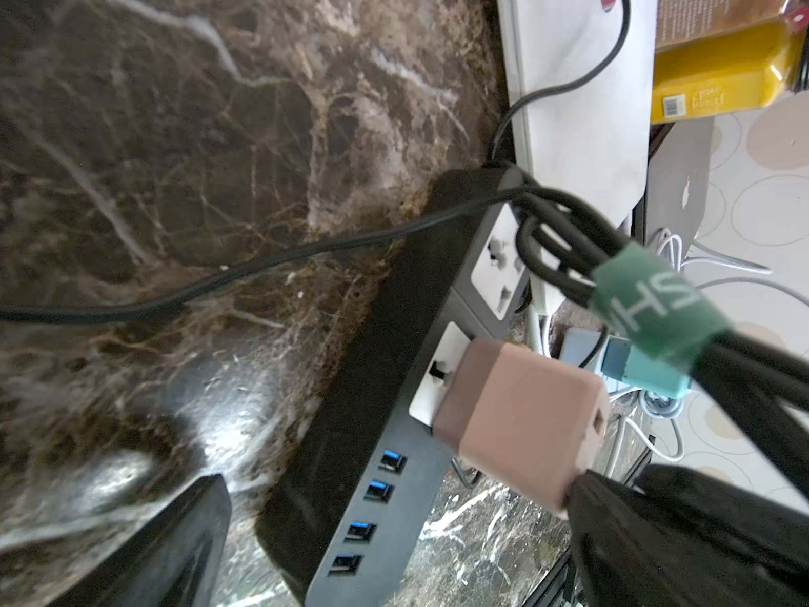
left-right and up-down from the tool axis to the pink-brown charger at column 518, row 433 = 0.04 m to the right, then 0.00 m up
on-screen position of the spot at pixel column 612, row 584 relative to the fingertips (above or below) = below
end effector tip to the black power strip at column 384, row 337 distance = 0.05 m
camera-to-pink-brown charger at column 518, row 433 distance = 0.11 m
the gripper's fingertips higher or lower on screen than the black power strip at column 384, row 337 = lower
